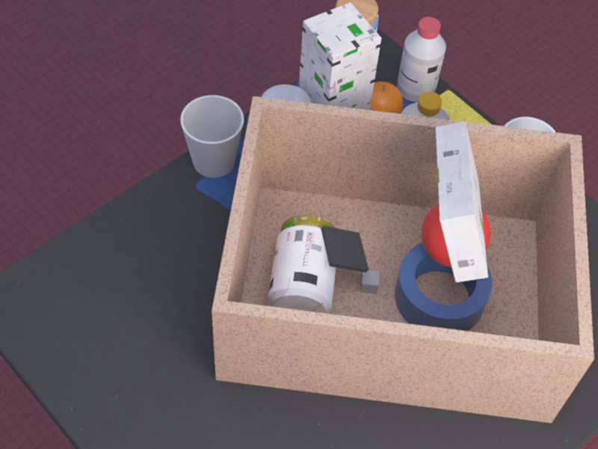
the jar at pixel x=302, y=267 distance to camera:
116.2 centimeters.
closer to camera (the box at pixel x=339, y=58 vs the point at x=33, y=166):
The box at pixel x=339, y=58.
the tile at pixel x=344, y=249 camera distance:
118.9 centimeters.
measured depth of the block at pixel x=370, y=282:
122.1 centimeters.
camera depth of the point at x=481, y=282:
119.7 centimeters.
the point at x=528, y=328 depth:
121.9 centimeters.
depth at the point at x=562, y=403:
110.7 centimeters.
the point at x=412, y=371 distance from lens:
108.5 centimeters.
